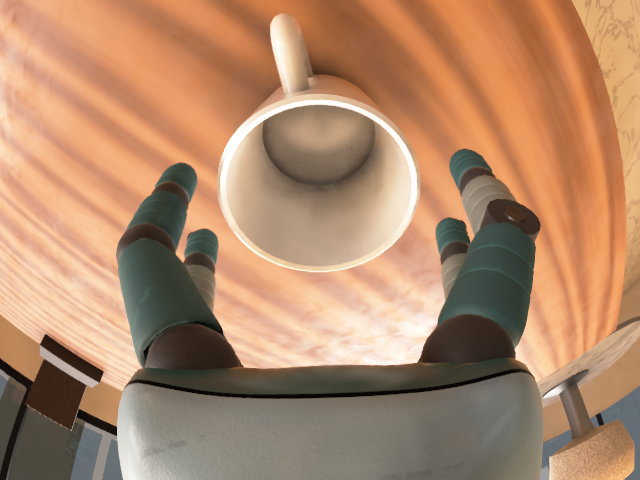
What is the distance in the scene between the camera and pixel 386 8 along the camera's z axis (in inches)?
5.32

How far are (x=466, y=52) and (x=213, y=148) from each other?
0.196m

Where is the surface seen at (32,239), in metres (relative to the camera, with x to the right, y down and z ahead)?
(-0.395, -0.001, 0.252)

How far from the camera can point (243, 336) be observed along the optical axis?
35.9 centimetres

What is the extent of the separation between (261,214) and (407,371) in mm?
131

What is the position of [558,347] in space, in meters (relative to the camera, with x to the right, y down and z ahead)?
(0.536, 0.242, 0.455)

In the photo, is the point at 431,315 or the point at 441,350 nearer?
the point at 441,350

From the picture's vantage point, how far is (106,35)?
0.426 feet

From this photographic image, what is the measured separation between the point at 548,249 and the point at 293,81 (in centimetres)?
33.4

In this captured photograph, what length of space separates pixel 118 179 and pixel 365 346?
1.172 feet

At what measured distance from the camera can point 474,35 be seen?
14.0 centimetres

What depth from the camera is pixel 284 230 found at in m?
0.163

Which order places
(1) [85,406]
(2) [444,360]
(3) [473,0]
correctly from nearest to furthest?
(2) [444,360] → (3) [473,0] → (1) [85,406]

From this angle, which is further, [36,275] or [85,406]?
[85,406]

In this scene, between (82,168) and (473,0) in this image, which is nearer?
(473,0)

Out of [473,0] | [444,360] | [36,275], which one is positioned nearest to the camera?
[444,360]

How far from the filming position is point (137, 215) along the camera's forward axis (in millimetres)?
79

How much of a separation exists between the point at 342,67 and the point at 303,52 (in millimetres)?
38

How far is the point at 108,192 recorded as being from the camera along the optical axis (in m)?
0.216

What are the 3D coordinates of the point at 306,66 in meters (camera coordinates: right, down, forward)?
(-0.008, -0.098, 0.141)

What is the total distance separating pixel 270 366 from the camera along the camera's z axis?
1.368 feet

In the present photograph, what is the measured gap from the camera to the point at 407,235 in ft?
0.823

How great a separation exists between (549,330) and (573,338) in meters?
0.160
